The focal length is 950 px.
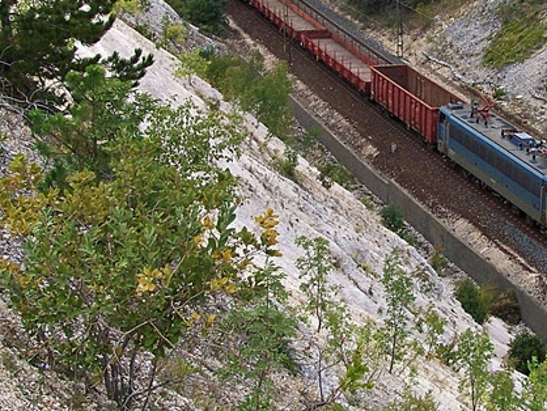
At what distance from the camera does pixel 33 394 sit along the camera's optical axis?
10.6 metres

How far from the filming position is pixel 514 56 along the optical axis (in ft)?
142

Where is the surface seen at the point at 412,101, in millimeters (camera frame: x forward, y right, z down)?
(37199, 5523, -4127)

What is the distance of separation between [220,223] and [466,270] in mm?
21057

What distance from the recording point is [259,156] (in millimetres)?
27220

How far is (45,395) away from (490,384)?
10111mm

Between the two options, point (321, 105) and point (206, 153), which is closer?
point (206, 153)

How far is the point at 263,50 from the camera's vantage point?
156ft

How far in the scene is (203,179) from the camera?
41.0ft

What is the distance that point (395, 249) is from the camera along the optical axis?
26.7 metres

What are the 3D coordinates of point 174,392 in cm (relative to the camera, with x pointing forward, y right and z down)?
(1254, -122, 234)

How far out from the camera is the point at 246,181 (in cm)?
2382

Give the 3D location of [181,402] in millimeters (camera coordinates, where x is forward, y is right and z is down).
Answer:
(12385, -1120, 2446)

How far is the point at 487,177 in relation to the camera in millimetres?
32268

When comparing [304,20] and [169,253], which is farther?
[304,20]

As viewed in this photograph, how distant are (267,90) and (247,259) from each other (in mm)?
22233

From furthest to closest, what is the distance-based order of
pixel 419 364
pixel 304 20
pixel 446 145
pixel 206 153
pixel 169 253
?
pixel 304 20, pixel 446 145, pixel 419 364, pixel 206 153, pixel 169 253

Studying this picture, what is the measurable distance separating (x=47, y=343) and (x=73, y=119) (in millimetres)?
3221

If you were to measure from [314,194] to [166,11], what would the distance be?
18.4 metres

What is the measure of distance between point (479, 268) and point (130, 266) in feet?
68.2

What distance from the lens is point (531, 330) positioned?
2651 centimetres

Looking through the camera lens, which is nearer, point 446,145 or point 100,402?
point 100,402

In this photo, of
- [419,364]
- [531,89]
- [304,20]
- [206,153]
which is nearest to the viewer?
[206,153]
